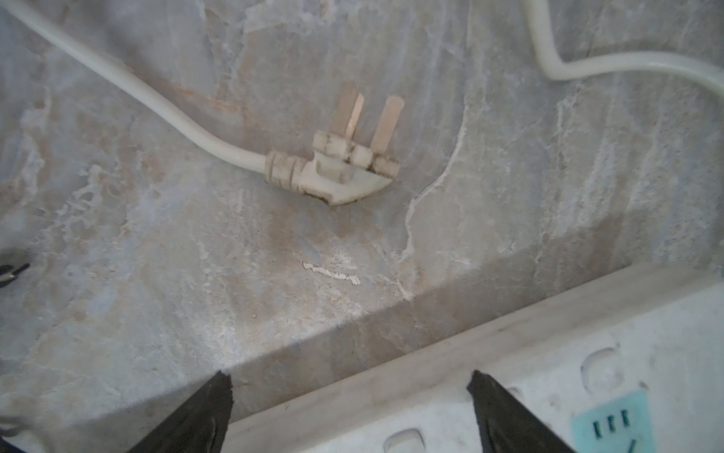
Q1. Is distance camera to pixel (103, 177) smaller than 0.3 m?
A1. yes

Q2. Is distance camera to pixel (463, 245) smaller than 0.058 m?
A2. no

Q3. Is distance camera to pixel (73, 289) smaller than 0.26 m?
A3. yes

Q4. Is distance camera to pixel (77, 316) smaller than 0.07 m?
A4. no

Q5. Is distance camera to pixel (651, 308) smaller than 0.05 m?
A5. no

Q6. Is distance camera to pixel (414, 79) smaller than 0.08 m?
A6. no

